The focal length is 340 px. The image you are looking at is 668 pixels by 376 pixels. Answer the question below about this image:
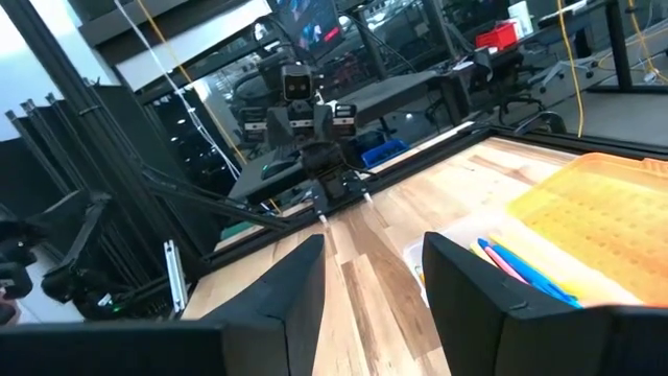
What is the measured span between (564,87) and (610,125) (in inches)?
47.58

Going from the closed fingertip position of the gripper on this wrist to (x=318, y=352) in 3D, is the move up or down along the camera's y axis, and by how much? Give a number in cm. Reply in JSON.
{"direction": "down", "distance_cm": 17.1}

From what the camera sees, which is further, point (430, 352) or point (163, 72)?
point (163, 72)

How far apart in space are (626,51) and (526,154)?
10.163 feet

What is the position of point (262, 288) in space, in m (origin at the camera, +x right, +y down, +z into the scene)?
(-0.016, 0.020, 0.068)

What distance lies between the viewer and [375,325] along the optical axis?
1.266ft

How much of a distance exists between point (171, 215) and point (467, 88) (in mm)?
3254

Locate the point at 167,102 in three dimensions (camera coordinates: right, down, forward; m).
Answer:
(-1.758, -0.857, 3.417)

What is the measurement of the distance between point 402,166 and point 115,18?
3.536 m

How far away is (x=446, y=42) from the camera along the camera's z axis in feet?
11.136

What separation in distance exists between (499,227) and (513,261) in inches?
2.78

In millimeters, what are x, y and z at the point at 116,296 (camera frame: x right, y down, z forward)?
(-532, 258, 795)

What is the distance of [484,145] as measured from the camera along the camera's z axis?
28.12 inches

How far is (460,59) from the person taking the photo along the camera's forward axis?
2.358 meters

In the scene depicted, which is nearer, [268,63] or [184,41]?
[268,63]

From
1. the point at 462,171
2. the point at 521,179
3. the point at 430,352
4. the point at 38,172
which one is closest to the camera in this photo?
the point at 430,352

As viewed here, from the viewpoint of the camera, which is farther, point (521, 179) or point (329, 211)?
point (329, 211)

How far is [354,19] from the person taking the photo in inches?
53.48

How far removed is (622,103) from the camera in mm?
2514

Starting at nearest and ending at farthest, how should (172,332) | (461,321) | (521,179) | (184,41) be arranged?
(172,332)
(461,321)
(521,179)
(184,41)

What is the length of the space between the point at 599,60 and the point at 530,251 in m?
4.016

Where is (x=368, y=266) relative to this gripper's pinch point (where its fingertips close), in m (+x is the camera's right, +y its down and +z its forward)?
(0.032, 0.099, 0.390)

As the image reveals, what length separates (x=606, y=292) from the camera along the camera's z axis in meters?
0.266

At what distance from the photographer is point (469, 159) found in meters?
0.689

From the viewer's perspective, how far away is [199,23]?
3.257 metres

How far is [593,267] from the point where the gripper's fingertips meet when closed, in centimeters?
31.6

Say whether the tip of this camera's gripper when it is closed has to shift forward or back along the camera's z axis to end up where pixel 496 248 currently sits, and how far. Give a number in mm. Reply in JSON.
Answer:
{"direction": "forward", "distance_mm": 279}
